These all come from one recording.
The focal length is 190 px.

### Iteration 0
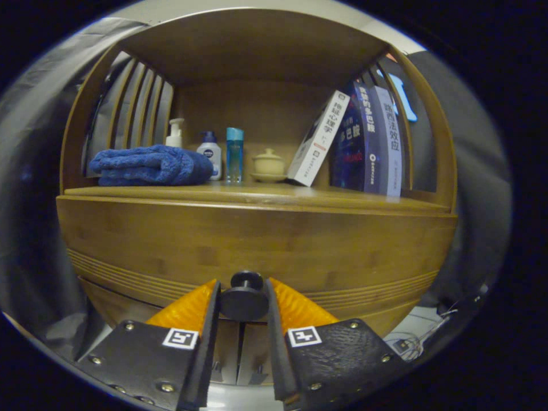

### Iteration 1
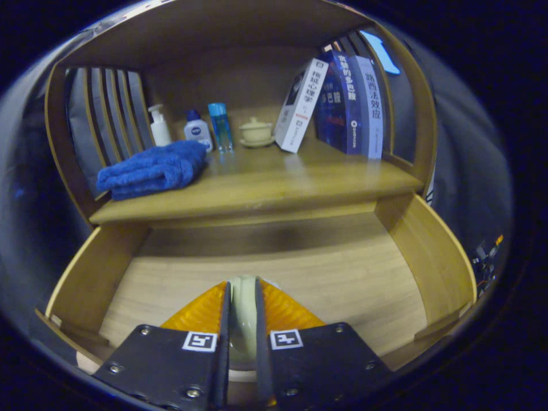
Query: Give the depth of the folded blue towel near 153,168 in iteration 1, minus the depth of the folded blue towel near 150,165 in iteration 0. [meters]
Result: 0.029 meters
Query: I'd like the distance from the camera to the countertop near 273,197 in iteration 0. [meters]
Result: 0.147 meters
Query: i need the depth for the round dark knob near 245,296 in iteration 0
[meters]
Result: 0.111 meters
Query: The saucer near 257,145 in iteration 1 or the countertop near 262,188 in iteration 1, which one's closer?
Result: The countertop
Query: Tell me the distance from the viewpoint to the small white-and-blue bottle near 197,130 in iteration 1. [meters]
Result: 0.393 meters
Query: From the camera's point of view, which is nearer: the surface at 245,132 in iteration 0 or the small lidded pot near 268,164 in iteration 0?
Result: The small lidded pot near 268,164 in iteration 0
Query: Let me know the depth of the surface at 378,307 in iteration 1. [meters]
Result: 0.189 meters
